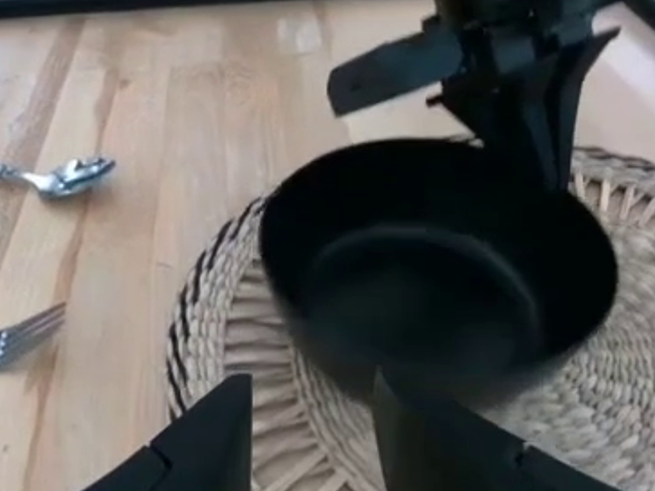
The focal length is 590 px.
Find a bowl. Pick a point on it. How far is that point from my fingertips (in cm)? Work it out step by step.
Where the fingertips would meet: pixel (311, 396), depth ~ 10.9 cm
Bowl: pixel (442, 264), depth ~ 31.1 cm
Ahead = object depth - fingertip depth = 31.1 - 10.9 = 20.2 cm
Right of the fingertips ~ 9.0 cm
Down from the fingertips ~ -3.6 cm
Straight-line distance = sqrt(ahead**2 + right**2 + down**2) = sqrt(20.2**2 + 9.0**2 + (-3.6)**2) = 22.4 cm
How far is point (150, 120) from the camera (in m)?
0.47
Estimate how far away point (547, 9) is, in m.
0.25
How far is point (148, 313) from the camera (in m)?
0.33
